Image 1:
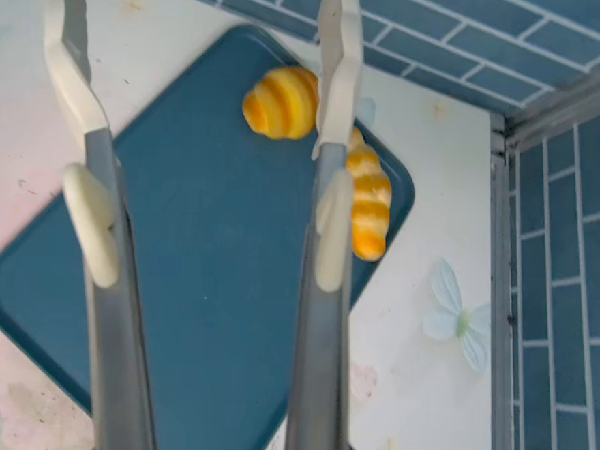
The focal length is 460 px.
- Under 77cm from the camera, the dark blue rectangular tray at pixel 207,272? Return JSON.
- {"answer": true}
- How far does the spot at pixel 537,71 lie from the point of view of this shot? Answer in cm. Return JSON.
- {"answer_cm": 59.5}
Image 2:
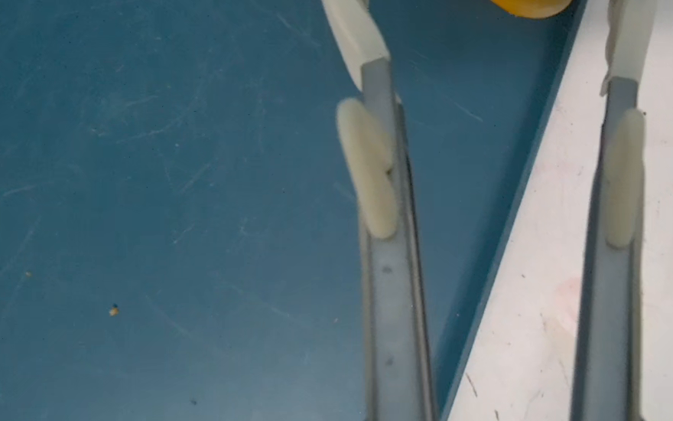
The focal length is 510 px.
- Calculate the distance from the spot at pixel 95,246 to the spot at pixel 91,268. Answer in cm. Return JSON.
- {"answer_cm": 0.7}
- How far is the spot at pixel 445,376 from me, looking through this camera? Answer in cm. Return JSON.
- {"answer_cm": 19.3}
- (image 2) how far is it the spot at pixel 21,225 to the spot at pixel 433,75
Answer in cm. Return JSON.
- {"answer_cm": 14.1}
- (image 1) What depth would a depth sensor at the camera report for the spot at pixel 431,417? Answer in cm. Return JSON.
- {"answer_cm": 50.3}
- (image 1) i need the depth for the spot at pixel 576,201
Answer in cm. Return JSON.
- {"answer_cm": 60.3}
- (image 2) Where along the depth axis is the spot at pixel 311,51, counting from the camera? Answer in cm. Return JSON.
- {"answer_cm": 18.3}
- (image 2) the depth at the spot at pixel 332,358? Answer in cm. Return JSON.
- {"answer_cm": 20.0}
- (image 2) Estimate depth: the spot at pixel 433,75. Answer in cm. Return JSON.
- {"answer_cm": 17.9}
